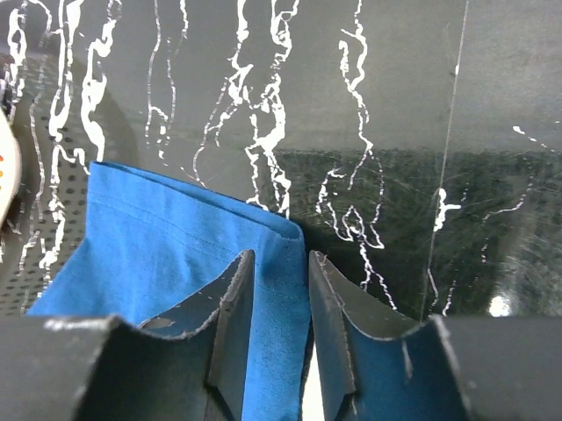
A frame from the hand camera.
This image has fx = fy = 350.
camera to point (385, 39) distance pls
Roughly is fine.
About 14 centimeters.

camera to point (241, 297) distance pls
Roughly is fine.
About 10 centimeters.

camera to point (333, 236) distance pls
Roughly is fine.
About 15 centimeters.

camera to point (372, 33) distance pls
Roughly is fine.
About 14 centimeters.

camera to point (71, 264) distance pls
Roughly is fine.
About 21 centimeters.

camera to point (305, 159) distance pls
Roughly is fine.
About 16 centimeters.

